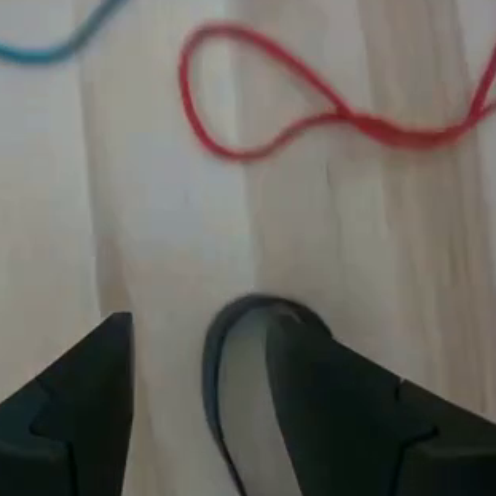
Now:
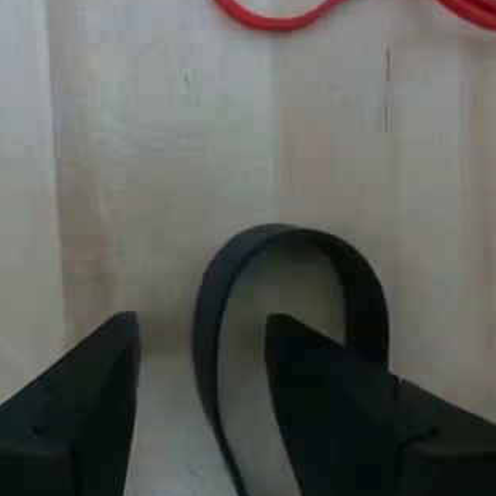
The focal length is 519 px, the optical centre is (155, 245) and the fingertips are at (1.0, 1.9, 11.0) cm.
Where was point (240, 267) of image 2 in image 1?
[230, 327]
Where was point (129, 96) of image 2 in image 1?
[145, 211]
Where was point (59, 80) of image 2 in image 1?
[96, 202]
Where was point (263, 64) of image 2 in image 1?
[239, 183]
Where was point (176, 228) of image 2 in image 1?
[183, 301]
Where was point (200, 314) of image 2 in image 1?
[205, 359]
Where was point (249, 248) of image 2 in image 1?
[239, 309]
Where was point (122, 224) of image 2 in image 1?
[145, 299]
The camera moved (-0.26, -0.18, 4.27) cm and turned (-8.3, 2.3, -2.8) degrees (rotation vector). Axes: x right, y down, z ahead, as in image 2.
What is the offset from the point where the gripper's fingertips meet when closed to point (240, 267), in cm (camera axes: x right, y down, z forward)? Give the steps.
In image 1: (230, 327)
Lens distortion: small
Without the rotation = (230, 327) rotated by (8.3, -2.3, 2.8) degrees = (206, 254)
Parallax in x = 206 - 240 = -34 px
Pixels from centre = 206 - 155 = 51 px
Depth = (focal length * move right - pixels from centre * move ahead) / parallax = (519 * (-0.26) - 51 * 4.27) / (-34) = (-134.94 - 217.77) / (-34) = -352.71 / (-34) = 10.4 cm
Right of the camera = (x - centre x) * depth / focal length = (240 - 155) * 10.4 / 519 = 1.7 cm
Down from the camera = (y - centre y) * depth / focal length = (267 - 245) * 10.4 / 519 = 0.4 cm
Offset = (right, down, depth) - fingertips = (1.7, 0.4, 10.4) - (1.0, 1.9, 11.0) = (0.7, -1.5, -0.6) cm
Would the fingertips close on that exact spot? maybe
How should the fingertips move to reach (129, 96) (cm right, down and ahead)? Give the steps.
In image 1: (145, 211)
Lens distortion: small
Without the rotation = (145, 211) rotated by (8.3, -2.3, 2.8) degrees = (127, 133)
Parallax in y = 133 - 96 = 37 px
Pixels from centre = 133 - 245 = -112 px
Depth = (focal length * move down - pixels from centre * move ahead) / parallax = (519 * (-0.18) - (-112) * 4.27) / 37 = (-93.42 - (-478.24)) / 37 = 384.82 / 37 = 10.4 cm
Right of the camera = (x - centre x) * depth / focal length = (129 - 155) * 10.4 / 519 = -0.5 cm
Down from the camera = (y - centre y) * depth / focal length = (96 - 245) * 10.4 / 519 = -3.0 cm
Offset = (right, down, depth) - fingertips = (-0.5, -3.0, 10.4) - (1.0, 1.9, 11.0) = (-1.5, -4.9, -0.6) cm
Would the fingertips close on that exact spot? no
